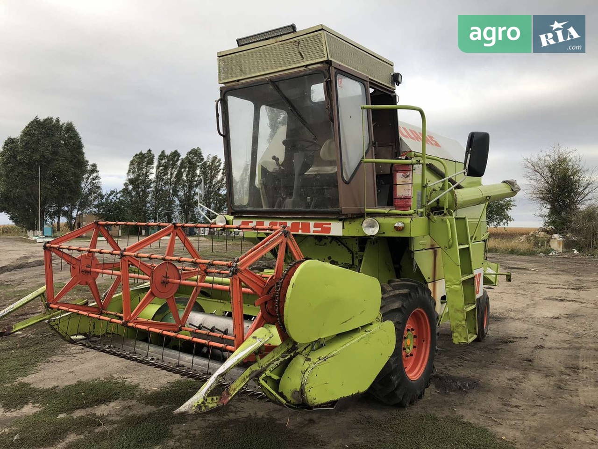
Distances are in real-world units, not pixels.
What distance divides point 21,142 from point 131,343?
32370 mm

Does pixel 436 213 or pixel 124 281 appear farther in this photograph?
pixel 436 213

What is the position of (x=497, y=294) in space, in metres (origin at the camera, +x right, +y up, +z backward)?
(4.40, -1.55, -9.50)

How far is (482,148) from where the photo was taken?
363 centimetres

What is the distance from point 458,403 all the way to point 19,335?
5.05 m

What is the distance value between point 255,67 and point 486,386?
370 cm

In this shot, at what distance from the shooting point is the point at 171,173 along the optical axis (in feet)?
110

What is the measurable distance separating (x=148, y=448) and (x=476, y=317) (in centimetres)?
330

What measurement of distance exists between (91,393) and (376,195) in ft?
10.0

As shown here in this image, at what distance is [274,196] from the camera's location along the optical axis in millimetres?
4168

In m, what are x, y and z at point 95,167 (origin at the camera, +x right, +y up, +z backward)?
(-17.83, 5.00, -37.47)

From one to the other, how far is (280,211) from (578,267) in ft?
49.0

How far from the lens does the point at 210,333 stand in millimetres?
2879

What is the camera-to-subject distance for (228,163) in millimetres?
4434

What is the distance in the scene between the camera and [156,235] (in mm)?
3443

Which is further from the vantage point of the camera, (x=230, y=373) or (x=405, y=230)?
(x=405, y=230)

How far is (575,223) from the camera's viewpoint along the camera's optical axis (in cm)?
2045

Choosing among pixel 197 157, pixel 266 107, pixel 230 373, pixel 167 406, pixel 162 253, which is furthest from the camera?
pixel 197 157

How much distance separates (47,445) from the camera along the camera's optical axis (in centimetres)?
280

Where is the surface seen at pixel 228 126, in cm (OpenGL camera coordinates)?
(-72, 99, -433)

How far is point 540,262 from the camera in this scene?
1666cm

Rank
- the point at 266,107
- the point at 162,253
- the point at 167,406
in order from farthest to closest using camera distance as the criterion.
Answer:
the point at 162,253, the point at 266,107, the point at 167,406

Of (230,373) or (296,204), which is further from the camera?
(296,204)
